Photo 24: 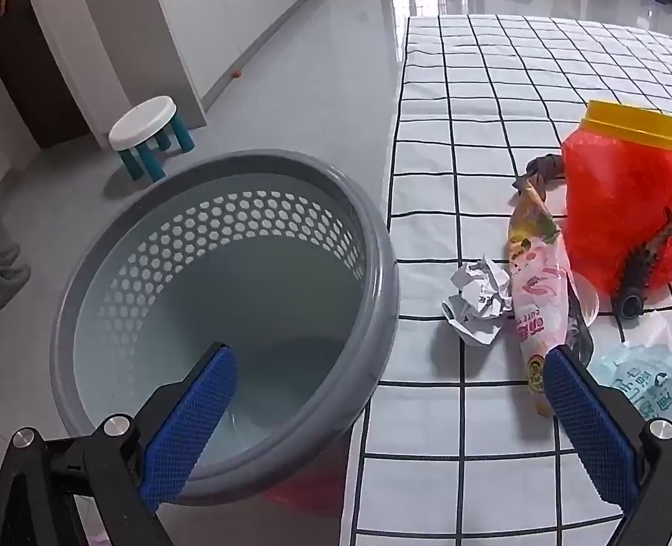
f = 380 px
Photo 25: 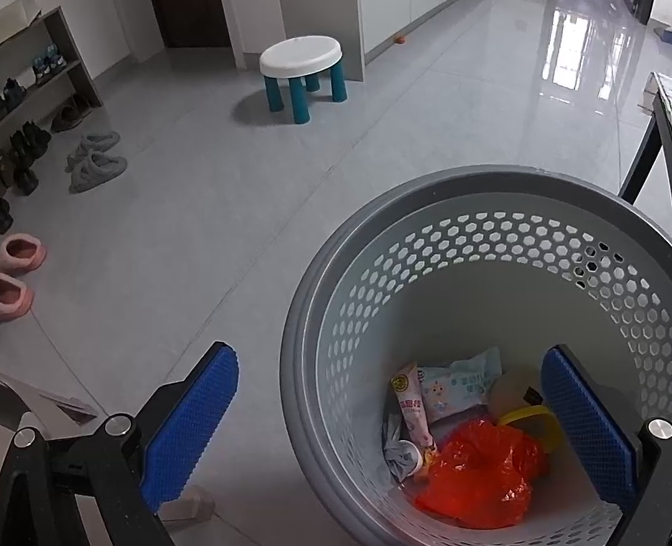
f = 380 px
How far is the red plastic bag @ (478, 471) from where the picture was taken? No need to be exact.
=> 265 mm
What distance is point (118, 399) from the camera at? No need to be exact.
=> 676 mm
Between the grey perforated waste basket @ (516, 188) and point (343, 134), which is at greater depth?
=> point (343, 134)
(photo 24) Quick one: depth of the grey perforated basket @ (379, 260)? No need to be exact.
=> 210 mm
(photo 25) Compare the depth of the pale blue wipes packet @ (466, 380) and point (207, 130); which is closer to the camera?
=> the pale blue wipes packet @ (466, 380)
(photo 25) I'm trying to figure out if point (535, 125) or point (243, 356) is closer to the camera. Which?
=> point (243, 356)
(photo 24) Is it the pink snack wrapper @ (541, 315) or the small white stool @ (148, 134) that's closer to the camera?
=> the pink snack wrapper
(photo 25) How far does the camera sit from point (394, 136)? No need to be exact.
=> 1034 mm
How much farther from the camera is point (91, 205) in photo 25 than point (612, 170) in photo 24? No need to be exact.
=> 911 mm
